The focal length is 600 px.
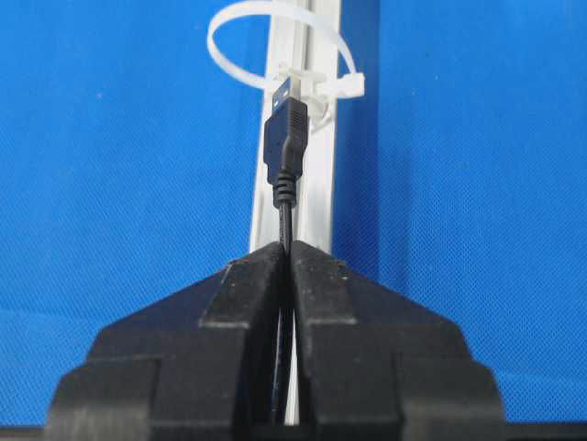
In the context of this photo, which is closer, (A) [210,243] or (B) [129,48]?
(A) [210,243]

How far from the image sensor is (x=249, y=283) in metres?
0.11

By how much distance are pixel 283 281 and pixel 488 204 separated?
14.6 centimetres

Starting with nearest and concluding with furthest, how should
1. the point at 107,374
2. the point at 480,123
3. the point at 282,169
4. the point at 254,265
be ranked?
the point at 107,374 < the point at 254,265 < the point at 282,169 < the point at 480,123

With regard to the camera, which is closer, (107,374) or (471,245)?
(107,374)

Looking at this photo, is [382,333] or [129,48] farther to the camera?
[129,48]

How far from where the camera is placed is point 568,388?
225 mm

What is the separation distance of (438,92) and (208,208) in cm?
12.0

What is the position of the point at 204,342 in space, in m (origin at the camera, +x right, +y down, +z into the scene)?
(-0.012, 0.016, 0.087)

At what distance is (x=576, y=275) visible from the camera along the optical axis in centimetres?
24.4

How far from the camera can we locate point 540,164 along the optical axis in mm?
264

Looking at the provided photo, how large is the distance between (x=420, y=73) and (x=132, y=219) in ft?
0.48

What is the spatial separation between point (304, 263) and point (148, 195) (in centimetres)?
13.9

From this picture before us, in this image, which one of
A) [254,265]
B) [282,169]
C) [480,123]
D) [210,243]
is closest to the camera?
[254,265]

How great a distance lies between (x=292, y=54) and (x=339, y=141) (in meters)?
0.04

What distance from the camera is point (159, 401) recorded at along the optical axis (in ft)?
0.25

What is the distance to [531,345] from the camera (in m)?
0.23

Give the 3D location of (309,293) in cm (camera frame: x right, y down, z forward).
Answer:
(0.3, 1.1, 10.5)

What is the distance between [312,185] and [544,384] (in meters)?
0.12

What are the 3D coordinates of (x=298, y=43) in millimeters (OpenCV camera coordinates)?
(4, -77, 250)

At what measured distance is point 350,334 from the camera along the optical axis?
89 millimetres

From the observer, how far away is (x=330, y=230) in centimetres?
21.8

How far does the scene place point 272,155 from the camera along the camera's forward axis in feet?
0.52
